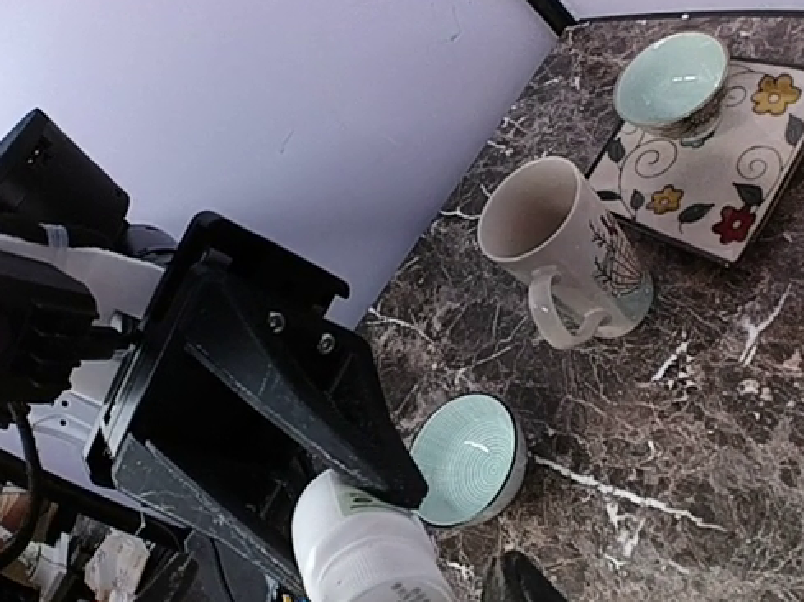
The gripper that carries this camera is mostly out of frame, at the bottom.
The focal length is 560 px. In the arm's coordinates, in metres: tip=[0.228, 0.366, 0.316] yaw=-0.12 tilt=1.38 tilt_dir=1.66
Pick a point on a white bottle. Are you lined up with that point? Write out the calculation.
White bottle: at (378, 589)
Going straight down, the gripper lands at: (351, 582)
Offset right in the image ~ 0.005 m
Offset up in the image ~ -0.002 m
Image right, in the arm's axes = (cos(yaw), sin(yaw)) = (cos(-0.12), sin(-0.12)) = (0.993, -0.120)
Image up, in the arm's axes = (-sin(yaw), cos(yaw)) = (0.120, 0.993)
Move = offset right * image right + offset up * image up = 0.005 * (0.993, -0.120) + (-0.002) * (0.120, 0.993) = (0.005, -0.003) m
New position = tip + move = (0.228, 0.366) + (0.005, -0.003) = (0.233, 0.363) m
Distance to move = sqrt(0.005**2 + (-0.003)**2) = 0.006 m
Lined up (within 0.02 m)? 0.006 < 0.02, so yes
